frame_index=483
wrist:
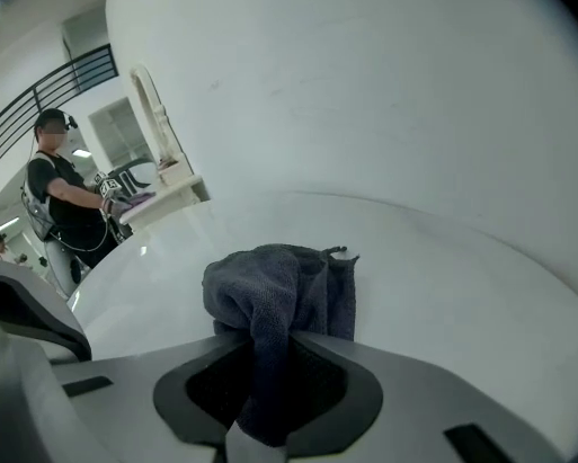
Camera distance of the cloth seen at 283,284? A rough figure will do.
10 centimeters from the camera.
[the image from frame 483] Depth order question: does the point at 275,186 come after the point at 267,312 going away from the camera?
yes
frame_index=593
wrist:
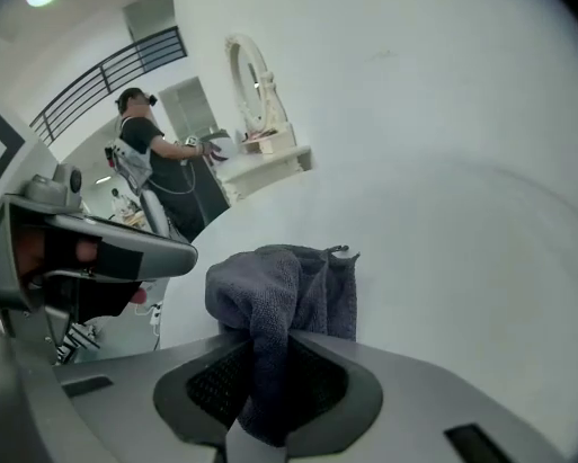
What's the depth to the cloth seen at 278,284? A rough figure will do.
It's roughly 10 centimeters from the lens.
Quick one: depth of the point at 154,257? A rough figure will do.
Around 9 centimeters.
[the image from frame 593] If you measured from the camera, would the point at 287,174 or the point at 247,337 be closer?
The point at 247,337, it seems.
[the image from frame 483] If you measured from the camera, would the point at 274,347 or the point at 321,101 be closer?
The point at 274,347, it seems.
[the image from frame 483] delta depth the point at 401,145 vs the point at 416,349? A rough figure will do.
Just about 12 centimeters.
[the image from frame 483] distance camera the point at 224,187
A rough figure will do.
Roughly 69 centimeters from the viewpoint.
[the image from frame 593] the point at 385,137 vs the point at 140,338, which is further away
It's the point at 140,338.
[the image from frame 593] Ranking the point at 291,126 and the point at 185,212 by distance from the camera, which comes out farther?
The point at 185,212.
